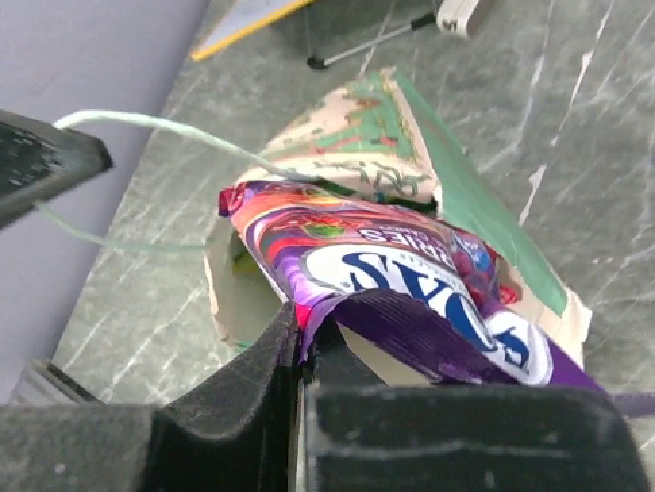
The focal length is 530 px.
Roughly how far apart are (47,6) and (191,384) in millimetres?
462

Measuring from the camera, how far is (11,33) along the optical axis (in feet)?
1.91

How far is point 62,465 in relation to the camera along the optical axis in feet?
0.10

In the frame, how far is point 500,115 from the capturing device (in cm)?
51.7

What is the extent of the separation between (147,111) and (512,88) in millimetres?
498

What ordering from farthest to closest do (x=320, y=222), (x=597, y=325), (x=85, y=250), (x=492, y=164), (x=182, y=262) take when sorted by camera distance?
(x=85, y=250) → (x=182, y=262) → (x=492, y=164) → (x=597, y=325) → (x=320, y=222)

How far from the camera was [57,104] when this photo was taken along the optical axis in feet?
2.13

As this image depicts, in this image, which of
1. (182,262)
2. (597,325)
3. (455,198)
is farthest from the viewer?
(182,262)

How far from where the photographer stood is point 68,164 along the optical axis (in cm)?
19.4

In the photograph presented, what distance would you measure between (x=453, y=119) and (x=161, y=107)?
1.451 feet

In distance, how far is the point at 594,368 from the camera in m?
0.43

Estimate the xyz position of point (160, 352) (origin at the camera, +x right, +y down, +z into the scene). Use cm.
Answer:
(-20.1, 12.7, 63.5)

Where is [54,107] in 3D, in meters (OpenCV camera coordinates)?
(-0.334, -0.169, 0.646)

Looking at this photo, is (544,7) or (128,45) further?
(128,45)

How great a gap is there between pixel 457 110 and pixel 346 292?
442 mm

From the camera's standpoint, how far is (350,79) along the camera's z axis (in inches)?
23.76

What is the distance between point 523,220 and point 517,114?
10.7 centimetres

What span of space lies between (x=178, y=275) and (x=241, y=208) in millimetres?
469

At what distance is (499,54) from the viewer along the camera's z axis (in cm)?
53.2

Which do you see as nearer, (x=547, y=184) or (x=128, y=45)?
(x=547, y=184)

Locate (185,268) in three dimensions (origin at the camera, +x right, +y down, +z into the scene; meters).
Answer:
(-0.173, 0.027, 0.646)

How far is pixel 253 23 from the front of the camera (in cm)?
50.0

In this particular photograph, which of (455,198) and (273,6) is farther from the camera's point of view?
(273,6)
